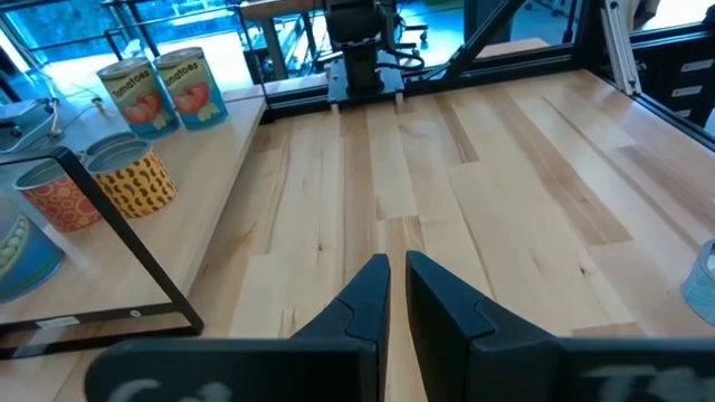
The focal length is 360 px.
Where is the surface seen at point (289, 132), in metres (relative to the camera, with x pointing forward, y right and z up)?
(0.577, -0.114, 0.115)

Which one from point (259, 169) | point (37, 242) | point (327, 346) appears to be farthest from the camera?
point (259, 169)

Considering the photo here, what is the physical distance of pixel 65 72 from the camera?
11.720 ft

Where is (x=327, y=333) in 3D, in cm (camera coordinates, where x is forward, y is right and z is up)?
(6.0, -0.6, -2.1)

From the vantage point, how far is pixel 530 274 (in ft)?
1.001

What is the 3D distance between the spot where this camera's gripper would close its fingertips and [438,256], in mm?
236

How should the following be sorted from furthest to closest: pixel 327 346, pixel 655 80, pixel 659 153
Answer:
pixel 655 80, pixel 659 153, pixel 327 346

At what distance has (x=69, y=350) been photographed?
31.5 cm

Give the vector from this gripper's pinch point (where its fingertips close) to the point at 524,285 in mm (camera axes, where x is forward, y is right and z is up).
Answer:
(188, 125, -48)

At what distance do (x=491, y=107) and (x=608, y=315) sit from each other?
0.356 metres

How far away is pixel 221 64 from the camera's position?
325.5 centimetres

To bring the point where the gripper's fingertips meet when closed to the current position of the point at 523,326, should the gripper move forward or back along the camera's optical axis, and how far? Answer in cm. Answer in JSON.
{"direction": "back", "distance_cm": 4.7}

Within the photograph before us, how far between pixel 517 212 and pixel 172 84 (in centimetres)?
46.5

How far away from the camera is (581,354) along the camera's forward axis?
35 millimetres

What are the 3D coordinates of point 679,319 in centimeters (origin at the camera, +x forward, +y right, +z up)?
(25.6, 22.8, -8.3)

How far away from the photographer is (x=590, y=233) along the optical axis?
12.92 inches

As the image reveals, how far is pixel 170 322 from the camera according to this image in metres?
0.317

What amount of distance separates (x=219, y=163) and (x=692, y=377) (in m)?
0.456

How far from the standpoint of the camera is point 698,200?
0.339 m

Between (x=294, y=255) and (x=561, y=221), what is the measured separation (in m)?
0.262

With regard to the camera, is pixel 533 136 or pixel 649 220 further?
pixel 533 136

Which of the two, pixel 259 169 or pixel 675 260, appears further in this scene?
pixel 259 169

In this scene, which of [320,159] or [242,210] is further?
[320,159]

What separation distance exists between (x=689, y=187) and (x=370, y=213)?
1.045ft

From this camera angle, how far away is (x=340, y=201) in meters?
0.420

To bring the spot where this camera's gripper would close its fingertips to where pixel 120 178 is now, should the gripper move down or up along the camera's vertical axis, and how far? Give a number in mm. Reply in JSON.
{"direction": "up", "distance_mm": 45}

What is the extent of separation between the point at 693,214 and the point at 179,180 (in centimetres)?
52.5
